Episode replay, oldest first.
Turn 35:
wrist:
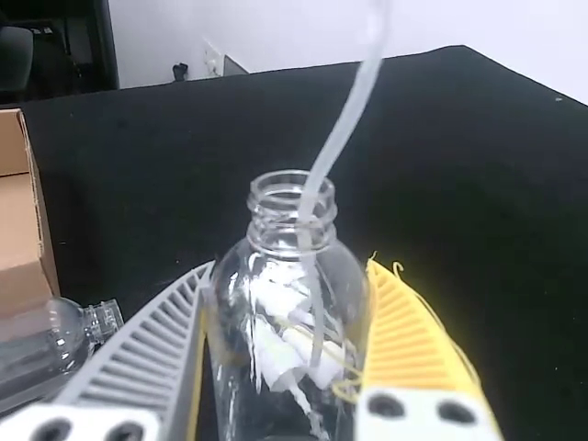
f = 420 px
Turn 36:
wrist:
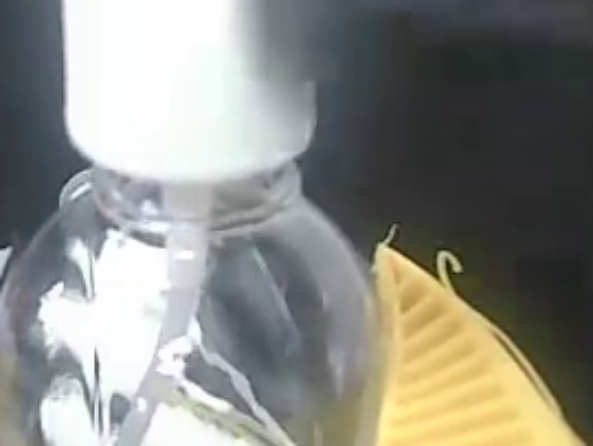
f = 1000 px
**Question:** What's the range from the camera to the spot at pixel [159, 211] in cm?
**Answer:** 9.9

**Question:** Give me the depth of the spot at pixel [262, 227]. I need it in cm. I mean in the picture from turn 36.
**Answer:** 10.4

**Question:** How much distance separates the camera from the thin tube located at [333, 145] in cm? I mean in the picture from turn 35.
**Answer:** 46.8

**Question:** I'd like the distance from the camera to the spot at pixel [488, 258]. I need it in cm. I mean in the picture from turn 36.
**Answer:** 34.6

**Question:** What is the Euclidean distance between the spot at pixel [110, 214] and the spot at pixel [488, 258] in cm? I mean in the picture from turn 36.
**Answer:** 25.8

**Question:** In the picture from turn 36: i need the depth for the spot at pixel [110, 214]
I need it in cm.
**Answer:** 10.2

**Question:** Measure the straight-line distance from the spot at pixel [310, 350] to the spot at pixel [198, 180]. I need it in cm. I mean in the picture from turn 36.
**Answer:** 2.3

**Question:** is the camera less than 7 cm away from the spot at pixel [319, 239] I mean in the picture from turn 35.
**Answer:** no

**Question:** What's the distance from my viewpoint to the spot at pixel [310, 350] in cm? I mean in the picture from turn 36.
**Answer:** 10.7

